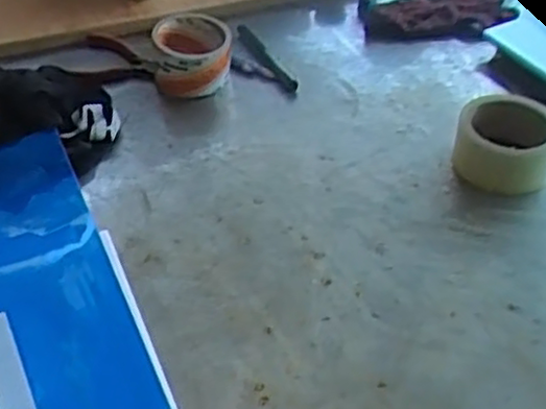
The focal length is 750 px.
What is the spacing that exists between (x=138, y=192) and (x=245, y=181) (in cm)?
10.2

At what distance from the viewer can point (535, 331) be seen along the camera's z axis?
57.9cm

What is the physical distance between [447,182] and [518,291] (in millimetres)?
139

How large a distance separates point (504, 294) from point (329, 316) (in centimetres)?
14.7

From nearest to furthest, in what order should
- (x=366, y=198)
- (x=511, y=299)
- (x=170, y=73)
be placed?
(x=511, y=299) < (x=366, y=198) < (x=170, y=73)

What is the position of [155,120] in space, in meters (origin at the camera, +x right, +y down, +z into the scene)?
(-0.125, -0.089, 0.792)

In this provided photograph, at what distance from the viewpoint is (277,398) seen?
537mm

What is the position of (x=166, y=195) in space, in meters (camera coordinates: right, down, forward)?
(-0.100, -0.008, 0.706)

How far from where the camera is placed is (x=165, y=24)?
0.824 m

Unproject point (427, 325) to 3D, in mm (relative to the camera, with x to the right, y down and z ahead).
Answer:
(121, 95, 583)

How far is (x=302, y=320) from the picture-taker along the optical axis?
588 mm

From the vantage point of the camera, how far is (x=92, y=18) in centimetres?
91.4

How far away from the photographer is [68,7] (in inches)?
36.90

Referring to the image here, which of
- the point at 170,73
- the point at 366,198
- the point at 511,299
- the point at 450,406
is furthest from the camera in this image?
the point at 170,73

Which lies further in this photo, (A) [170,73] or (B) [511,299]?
(A) [170,73]

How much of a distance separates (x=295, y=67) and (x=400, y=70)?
11.7 cm

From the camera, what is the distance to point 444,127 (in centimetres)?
76.4

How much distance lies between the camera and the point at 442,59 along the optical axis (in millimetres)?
838

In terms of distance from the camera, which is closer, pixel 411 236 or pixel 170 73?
pixel 411 236

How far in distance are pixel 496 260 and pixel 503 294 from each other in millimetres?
40

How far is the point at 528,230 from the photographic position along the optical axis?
25.88 inches

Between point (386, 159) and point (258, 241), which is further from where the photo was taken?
point (386, 159)

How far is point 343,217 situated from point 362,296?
3.77 inches
